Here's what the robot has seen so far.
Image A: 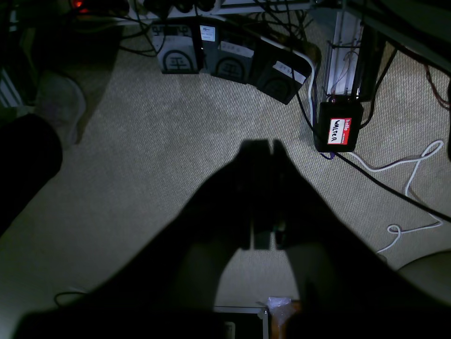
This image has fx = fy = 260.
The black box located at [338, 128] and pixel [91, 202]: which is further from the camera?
Pixel [91, 202], by depth.
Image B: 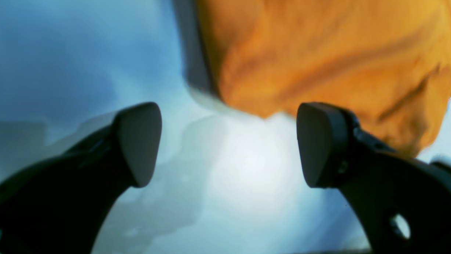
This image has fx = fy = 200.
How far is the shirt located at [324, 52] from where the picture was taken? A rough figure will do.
That's 19 cm.
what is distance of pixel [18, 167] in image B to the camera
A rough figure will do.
The camera is 13 cm from pixel [18, 167] in image B.
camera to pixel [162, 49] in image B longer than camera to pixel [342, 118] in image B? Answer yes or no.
Yes
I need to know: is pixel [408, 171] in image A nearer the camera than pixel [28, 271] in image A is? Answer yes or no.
Yes
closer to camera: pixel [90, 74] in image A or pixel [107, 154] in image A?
Pixel [90, 74] in image A is closer to the camera.
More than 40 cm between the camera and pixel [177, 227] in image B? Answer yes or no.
No
